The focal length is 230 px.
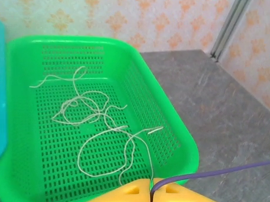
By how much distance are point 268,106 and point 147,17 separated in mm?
477

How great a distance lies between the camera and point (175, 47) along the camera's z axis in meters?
0.78

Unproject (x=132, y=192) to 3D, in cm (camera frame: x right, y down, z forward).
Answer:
(-0.1, 3.2, 8.1)

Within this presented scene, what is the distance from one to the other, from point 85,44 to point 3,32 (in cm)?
15.6

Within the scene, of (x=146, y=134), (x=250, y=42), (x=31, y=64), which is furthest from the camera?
(x=250, y=42)

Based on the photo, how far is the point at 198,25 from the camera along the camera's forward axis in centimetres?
75.5

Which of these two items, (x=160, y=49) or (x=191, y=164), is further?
(x=160, y=49)

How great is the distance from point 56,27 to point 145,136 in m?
0.34

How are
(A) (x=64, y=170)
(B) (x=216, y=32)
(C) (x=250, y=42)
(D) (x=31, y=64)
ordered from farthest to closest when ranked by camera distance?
(B) (x=216, y=32) → (C) (x=250, y=42) → (D) (x=31, y=64) → (A) (x=64, y=170)

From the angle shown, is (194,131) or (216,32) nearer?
(194,131)

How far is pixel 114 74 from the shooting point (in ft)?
1.86

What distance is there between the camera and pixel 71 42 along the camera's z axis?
0.51 m

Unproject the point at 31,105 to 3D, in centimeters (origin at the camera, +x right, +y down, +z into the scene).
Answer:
(-19.9, 0.9, 45.8)

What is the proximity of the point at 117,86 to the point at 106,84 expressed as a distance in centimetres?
2.7

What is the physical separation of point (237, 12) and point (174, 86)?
37.2 cm

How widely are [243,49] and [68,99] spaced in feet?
2.01

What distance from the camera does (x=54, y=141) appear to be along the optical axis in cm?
41.6

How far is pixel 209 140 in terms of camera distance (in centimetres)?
50.0

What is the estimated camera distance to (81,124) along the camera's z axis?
0.45 meters

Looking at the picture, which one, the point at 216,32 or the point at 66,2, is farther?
the point at 216,32

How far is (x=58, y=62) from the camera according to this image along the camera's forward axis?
1.696ft

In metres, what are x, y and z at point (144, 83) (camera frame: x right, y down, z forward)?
(0.019, -0.035, 0.463)

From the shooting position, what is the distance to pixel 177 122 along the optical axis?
1.237 feet
